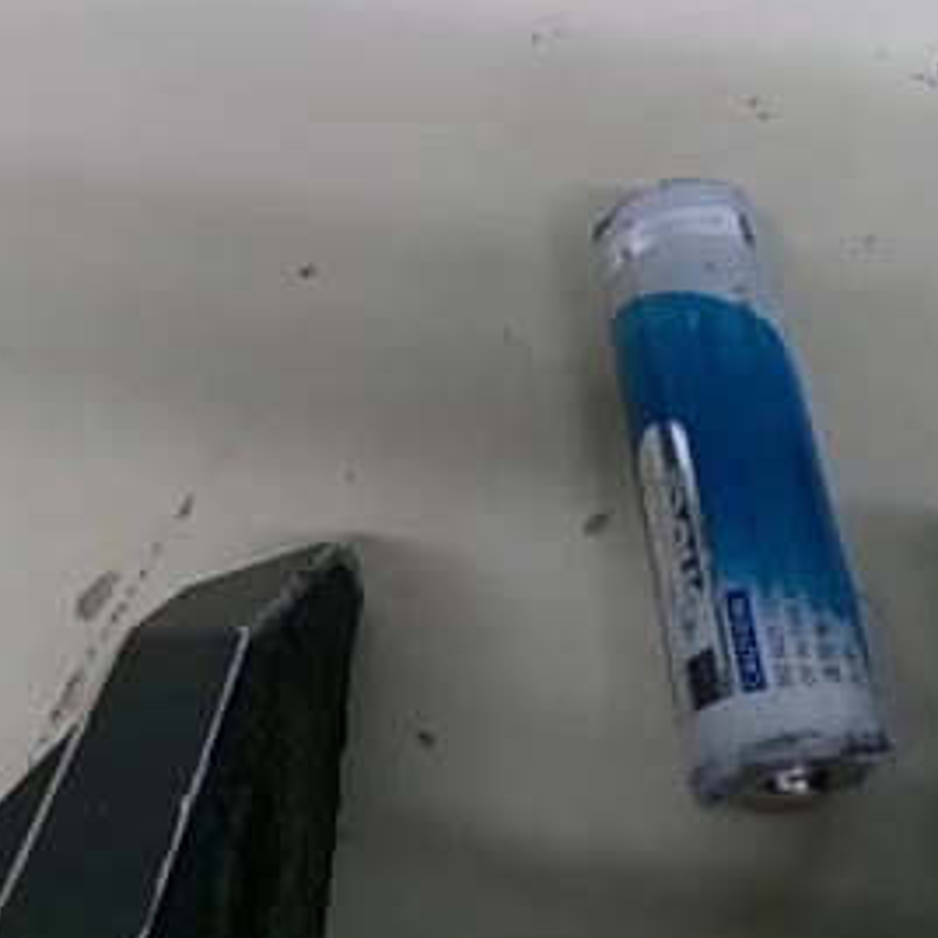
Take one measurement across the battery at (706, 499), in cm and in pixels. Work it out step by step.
Physical size ≈ 1.3 cm
Edge pixels: (643, 511), (822, 478)
Size in the image = √((822 − 643)² + (511 − 478)²) = 182 px
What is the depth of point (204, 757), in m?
0.07
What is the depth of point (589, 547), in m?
0.11
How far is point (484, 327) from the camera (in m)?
0.12
